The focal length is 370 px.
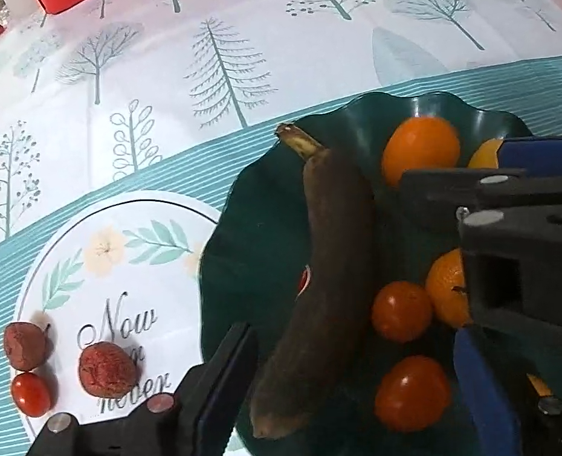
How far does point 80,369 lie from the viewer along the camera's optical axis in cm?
16.5

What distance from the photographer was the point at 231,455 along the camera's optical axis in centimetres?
16.3

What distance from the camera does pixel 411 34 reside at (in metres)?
0.263

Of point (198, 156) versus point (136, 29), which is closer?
point (198, 156)

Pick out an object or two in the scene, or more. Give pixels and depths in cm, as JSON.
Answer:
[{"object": "tomato", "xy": [413, 392], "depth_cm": 13.5}, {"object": "blackened banana", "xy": [336, 263], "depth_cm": 15.9}]

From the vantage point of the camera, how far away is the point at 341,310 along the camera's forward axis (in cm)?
15.1

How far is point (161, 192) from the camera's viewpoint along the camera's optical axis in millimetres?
227

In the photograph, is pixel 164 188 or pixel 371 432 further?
pixel 164 188

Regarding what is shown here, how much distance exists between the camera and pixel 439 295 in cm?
14.9

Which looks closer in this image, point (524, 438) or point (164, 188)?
point (524, 438)

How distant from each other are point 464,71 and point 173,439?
0.952 feet

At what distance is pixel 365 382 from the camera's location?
0.158m

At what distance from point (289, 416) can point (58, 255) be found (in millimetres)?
184

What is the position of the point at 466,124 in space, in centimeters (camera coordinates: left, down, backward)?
(-10.9, -6.3, -19.6)

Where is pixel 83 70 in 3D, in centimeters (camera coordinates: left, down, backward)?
(19.4, -14.5, -29.5)

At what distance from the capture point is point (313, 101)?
9.52 inches

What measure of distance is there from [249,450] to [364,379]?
6.2 cm

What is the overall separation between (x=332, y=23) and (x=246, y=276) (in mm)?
224
